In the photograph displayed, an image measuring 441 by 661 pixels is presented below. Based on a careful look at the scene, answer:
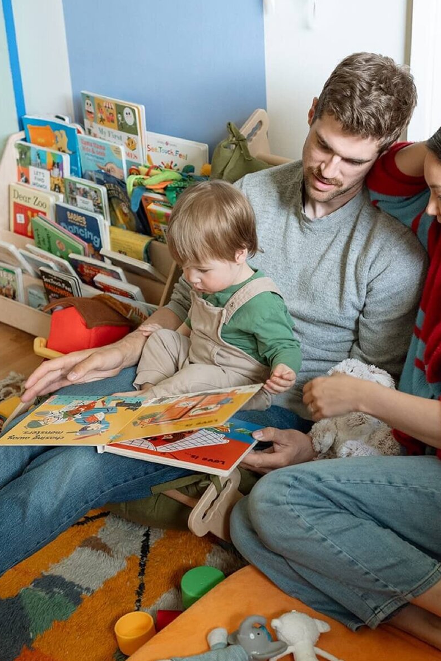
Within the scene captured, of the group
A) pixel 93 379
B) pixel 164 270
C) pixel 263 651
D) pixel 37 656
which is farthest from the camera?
pixel 164 270

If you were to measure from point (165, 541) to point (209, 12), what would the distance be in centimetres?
136

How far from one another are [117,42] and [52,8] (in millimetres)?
287

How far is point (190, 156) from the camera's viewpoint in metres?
2.47

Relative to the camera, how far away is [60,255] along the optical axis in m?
2.65

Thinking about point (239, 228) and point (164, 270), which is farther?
point (164, 270)

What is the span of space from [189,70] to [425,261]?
1089mm

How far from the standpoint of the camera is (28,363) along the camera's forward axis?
2576mm

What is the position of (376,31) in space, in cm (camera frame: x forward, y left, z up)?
(194, -35, 67)

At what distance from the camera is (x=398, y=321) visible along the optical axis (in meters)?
1.65

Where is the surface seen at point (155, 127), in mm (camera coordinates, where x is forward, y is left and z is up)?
(2582, 193, 603)

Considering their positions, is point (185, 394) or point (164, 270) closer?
point (185, 394)

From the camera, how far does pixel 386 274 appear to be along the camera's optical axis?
1.62m

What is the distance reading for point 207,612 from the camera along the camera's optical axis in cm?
138

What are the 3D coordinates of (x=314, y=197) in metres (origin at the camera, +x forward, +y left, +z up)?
(1.64, -0.18, 0.25)

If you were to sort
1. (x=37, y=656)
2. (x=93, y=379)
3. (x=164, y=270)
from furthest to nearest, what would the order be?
(x=164, y=270) > (x=93, y=379) > (x=37, y=656)

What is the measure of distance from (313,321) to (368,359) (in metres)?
0.14

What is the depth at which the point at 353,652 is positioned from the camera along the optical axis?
128cm

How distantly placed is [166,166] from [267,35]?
1.73 feet

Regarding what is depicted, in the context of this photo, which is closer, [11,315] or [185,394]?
[185,394]

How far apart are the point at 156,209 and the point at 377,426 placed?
43.9 inches

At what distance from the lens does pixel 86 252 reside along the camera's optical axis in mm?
2571

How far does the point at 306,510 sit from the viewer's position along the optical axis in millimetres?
1346
